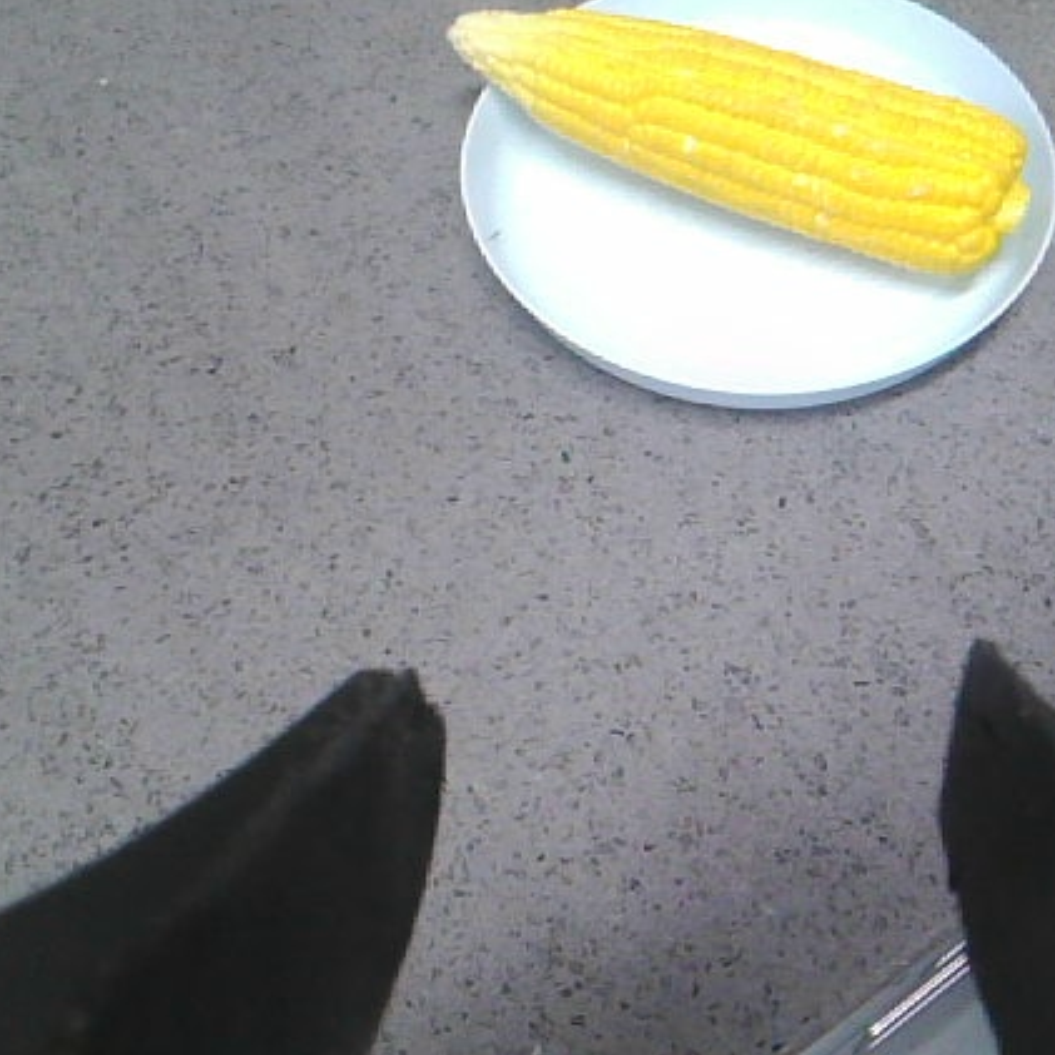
How wide should I open the fingers to get around the corn @ (x=900, y=174)? No need to be exact.
Answer:
46 mm
What would the corn @ (x=900, y=174) measure tip to tip? No need to be exact.
Answer:
180 mm
Depth to the corn @ (x=900, y=174), please. No need to be exact.
Answer:
345 mm
